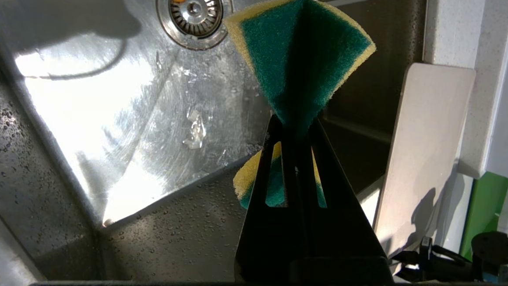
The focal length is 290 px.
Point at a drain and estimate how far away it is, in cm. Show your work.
Position in the image: (195, 4)
Endpoints: (157, 10), (232, 10)
Apparent span = 232 - 157 = 75 px
Real span ~ 11.5 cm
Depth = focal length * real span / apparent span = 290 * 11.5 / 75 = 44.5 cm
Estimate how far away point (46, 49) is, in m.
0.318
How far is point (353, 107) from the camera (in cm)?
56.3
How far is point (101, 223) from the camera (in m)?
0.398
